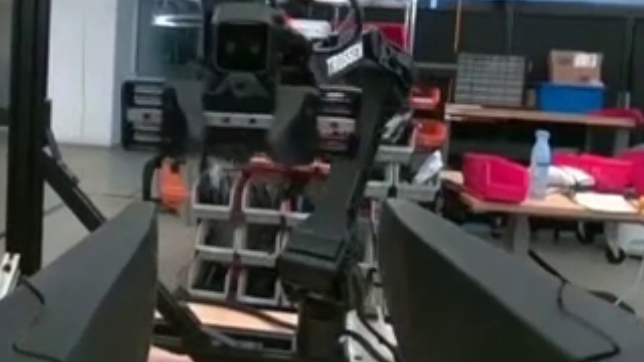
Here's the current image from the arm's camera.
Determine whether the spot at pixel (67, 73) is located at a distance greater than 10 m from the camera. no
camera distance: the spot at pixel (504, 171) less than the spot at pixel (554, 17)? yes
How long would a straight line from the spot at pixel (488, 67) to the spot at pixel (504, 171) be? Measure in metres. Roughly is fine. About 1.8 m.
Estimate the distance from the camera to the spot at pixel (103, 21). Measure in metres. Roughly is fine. The camera is 5.0 m from the spot at pixel (103, 21).
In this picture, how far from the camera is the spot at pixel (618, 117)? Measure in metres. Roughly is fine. Approximately 4.0 m.
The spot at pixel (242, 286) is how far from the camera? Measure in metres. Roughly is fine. 2.4 m or so.
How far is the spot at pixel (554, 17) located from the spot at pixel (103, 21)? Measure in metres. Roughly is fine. My estimate is 3.3 m.
